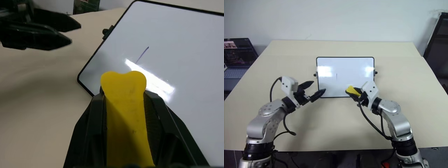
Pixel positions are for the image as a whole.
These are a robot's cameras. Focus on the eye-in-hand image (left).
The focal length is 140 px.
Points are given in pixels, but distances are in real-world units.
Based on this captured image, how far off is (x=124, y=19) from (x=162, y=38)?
8.9 centimetres

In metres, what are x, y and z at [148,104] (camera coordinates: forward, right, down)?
(0.084, 0.023, 0.012)

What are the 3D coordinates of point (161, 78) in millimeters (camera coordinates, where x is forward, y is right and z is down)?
(180, 66, -6)

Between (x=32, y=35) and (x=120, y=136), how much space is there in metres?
0.126

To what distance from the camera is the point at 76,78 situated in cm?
26.4

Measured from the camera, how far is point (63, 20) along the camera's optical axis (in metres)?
0.211

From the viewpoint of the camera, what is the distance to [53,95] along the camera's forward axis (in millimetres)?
228

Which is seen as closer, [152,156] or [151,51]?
[152,156]

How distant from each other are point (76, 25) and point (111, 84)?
0.544 feet

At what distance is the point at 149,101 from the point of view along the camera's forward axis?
3.23 inches

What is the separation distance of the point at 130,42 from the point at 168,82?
0.308ft

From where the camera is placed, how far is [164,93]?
17.1cm

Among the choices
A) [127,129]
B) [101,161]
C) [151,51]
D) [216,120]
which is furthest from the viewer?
[151,51]

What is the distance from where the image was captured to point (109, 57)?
23.7 cm

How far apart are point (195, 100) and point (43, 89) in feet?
0.745

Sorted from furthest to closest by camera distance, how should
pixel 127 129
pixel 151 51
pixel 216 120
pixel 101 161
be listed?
pixel 151 51, pixel 216 120, pixel 127 129, pixel 101 161

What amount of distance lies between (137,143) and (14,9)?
0.638 ft

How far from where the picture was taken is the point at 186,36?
182 millimetres

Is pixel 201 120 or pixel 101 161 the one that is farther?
pixel 201 120

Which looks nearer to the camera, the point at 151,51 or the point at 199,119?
the point at 199,119

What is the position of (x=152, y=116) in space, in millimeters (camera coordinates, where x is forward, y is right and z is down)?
(76, 23, 18)

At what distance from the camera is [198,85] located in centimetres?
15.6

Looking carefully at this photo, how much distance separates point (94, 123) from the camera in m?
0.065
